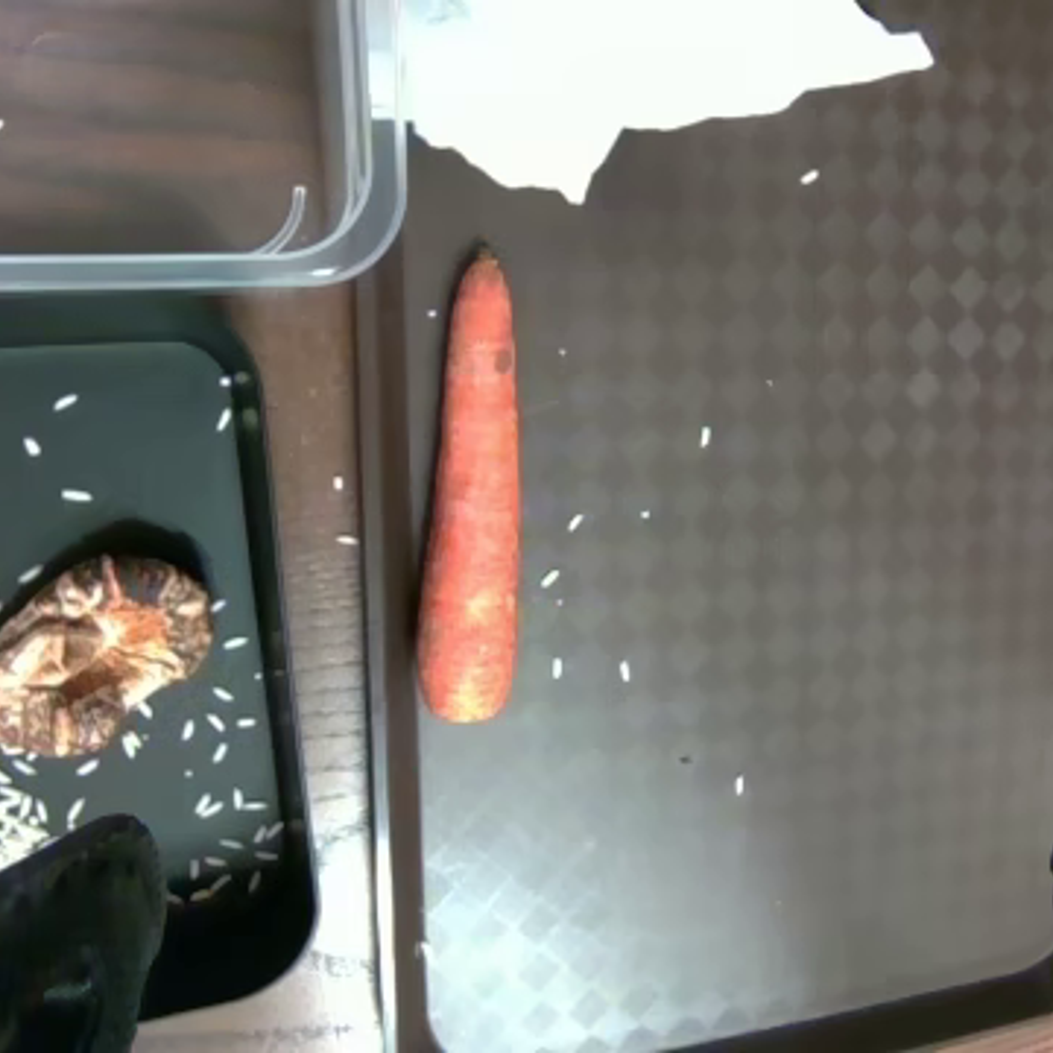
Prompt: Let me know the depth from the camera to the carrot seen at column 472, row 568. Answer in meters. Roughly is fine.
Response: 0.28 meters, roughly.

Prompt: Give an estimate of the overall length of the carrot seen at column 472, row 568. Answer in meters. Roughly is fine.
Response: It's about 0.14 meters long.

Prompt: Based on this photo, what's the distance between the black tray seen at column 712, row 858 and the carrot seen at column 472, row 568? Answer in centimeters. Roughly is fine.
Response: Somewhere around 14 centimeters.

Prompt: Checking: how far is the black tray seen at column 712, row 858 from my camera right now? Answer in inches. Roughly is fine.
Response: Close to 13 inches.

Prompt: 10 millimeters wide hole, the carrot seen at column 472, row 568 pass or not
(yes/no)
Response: No

